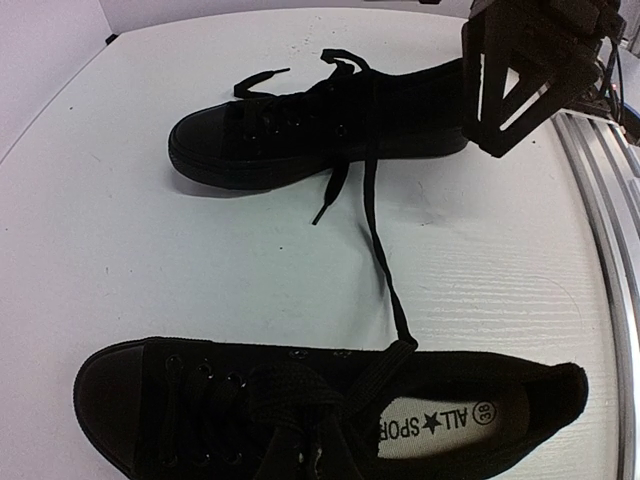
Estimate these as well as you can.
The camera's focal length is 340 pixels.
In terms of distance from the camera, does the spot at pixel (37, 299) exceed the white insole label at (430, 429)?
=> yes
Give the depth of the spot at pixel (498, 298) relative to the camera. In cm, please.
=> It's about 19.1cm away.
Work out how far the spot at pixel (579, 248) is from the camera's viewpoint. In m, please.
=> That's 0.201m.
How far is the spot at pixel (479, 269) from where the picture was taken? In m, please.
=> It's about 0.203m away.
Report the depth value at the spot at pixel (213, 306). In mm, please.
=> Estimated at 207mm.
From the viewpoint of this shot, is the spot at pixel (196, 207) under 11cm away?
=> no
